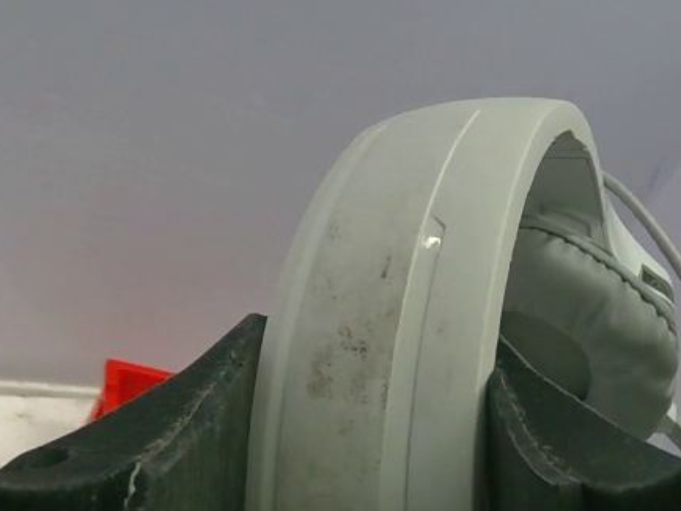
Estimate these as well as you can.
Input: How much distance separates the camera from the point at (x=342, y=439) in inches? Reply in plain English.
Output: 4.2 inches, roughly.
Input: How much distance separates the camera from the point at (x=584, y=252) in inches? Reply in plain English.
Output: 7.8 inches, roughly.
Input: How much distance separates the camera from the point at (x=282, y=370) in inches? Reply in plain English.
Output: 4.6 inches, roughly.
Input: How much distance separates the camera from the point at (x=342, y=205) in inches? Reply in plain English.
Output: 4.9 inches, roughly.
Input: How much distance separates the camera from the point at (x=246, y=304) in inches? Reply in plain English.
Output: 26.3 inches, roughly.
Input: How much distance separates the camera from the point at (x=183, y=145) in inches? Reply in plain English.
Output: 21.1 inches, roughly.
